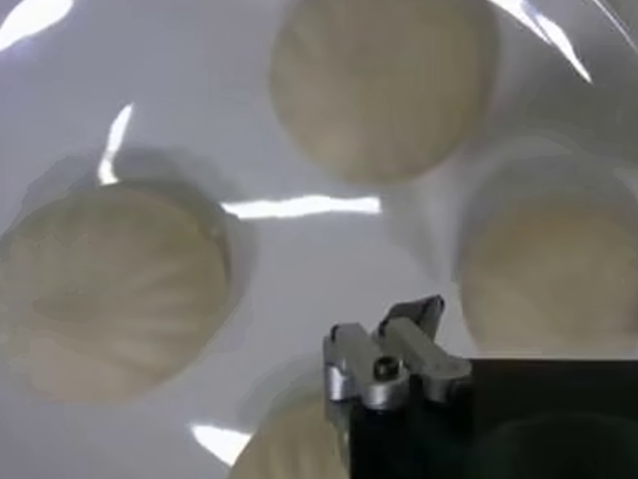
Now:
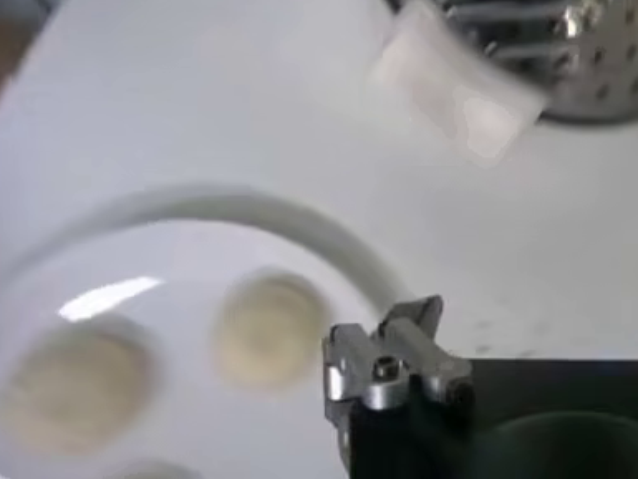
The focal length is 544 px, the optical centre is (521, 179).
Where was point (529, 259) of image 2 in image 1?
out of view
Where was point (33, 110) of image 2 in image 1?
out of view
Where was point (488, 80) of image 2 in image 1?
out of view
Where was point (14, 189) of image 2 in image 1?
out of view
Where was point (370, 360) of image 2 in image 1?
on the gripper
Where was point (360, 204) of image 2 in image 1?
out of view
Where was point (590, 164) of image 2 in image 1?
out of view
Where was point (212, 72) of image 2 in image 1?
out of view
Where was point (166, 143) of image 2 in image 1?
out of view
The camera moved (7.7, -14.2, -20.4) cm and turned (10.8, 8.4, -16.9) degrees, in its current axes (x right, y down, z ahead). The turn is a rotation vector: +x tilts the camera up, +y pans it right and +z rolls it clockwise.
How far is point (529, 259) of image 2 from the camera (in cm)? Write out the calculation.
Same point in image 1: out of view, so can't triangulate
Estimated depth ≈ 46.9 cm
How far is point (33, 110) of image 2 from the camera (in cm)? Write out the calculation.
Same point in image 1: out of view, so can't triangulate
Estimated depth ≈ 38.5 cm
